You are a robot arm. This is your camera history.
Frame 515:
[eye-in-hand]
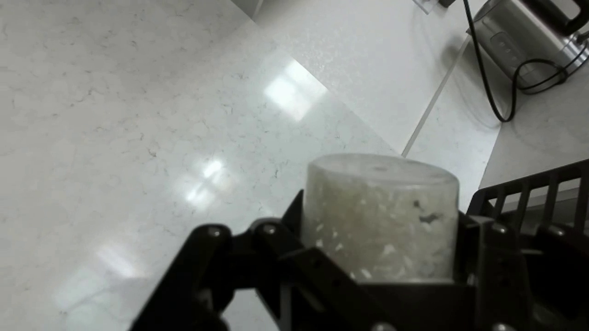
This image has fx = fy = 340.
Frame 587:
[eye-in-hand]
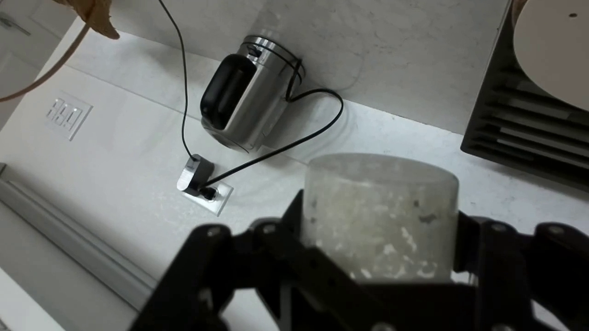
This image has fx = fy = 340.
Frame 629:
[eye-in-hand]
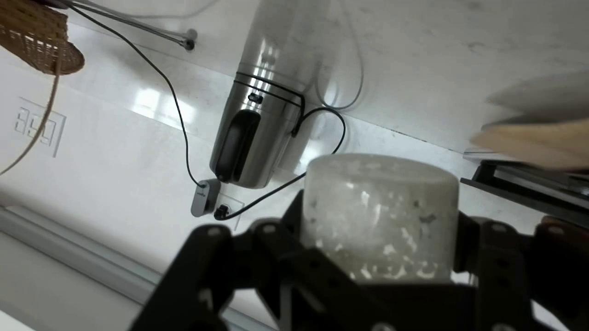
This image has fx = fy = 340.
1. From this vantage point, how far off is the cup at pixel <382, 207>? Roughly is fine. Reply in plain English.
It's about 12 centimetres away.
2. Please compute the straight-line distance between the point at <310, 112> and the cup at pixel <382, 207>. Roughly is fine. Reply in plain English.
About 58 centimetres apart.
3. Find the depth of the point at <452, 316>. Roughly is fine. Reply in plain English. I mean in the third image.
Roughly 9 centimetres from the viewpoint.
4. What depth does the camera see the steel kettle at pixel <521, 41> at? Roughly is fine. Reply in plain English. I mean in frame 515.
The steel kettle at pixel <521, 41> sits about 63 centimetres away.
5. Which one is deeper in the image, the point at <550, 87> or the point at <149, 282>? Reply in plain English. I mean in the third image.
The farther one is the point at <149, 282>.
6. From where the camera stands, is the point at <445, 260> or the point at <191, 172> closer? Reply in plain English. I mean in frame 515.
The closer one is the point at <445, 260>.
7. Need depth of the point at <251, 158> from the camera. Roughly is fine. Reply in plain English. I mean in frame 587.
Looks like 73 centimetres.
